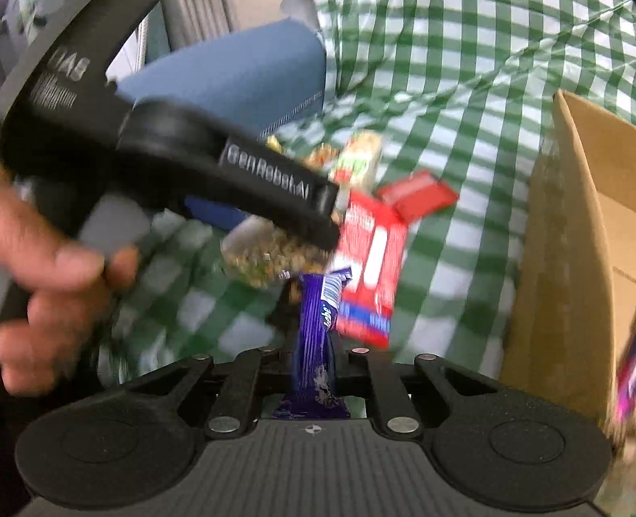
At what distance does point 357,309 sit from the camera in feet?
0.678

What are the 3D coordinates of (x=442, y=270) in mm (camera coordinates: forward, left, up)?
(240, -105, -10)

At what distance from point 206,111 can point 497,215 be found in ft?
1.062

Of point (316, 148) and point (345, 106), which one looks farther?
point (345, 106)

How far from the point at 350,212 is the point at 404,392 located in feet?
0.676

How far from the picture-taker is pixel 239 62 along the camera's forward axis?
306 mm

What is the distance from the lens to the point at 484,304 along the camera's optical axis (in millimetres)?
210

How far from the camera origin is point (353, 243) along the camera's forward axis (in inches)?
9.41

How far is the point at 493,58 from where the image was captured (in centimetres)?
37.0

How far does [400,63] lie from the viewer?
1.479 ft

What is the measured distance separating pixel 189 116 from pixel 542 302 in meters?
0.198

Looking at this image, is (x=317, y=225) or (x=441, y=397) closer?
(x=441, y=397)

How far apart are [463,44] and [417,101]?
0.166 meters

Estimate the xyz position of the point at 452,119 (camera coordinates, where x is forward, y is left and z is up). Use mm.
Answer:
(376, -194, 202)

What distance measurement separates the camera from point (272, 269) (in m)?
0.174

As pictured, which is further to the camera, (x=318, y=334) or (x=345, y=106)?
(x=345, y=106)

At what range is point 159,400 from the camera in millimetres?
61

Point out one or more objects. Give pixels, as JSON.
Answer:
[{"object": "purple candy bar", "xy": [317, 318]}]
